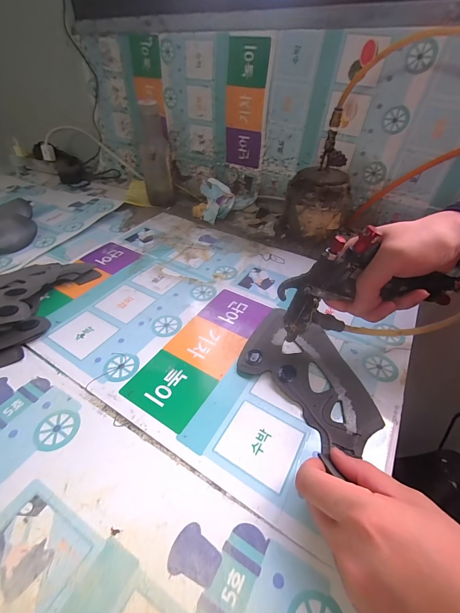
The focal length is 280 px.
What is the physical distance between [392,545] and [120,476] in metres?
0.207

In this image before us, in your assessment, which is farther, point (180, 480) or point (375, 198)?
point (375, 198)

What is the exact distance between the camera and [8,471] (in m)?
0.244

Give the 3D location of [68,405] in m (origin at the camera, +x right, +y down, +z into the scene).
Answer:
(-0.168, 0.103, 0.291)

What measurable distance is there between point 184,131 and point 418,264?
0.656m

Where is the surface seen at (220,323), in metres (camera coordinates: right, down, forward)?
(-0.012, 0.024, 0.385)

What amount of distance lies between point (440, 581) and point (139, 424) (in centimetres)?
24.2

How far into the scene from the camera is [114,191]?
29.23 inches

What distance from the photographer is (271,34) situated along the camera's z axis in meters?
0.497

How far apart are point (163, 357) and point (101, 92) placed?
80.7 cm

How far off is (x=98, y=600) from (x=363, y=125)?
2.263ft

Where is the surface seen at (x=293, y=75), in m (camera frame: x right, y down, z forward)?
(0.117, -0.423, 0.513)

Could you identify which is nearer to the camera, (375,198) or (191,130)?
(375,198)

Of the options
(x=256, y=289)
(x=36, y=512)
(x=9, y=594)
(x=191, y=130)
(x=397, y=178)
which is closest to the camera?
(x=9, y=594)

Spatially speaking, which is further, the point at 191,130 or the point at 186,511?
the point at 191,130

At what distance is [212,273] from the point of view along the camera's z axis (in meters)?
0.472

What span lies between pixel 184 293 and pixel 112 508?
274mm

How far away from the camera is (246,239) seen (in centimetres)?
56.4

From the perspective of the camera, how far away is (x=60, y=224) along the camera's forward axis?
587 mm

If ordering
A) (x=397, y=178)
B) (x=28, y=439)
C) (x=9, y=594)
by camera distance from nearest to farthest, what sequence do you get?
(x=9, y=594) < (x=28, y=439) < (x=397, y=178)

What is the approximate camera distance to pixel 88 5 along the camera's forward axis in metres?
0.648

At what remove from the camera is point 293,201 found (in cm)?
50.9

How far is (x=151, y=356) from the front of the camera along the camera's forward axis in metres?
0.342
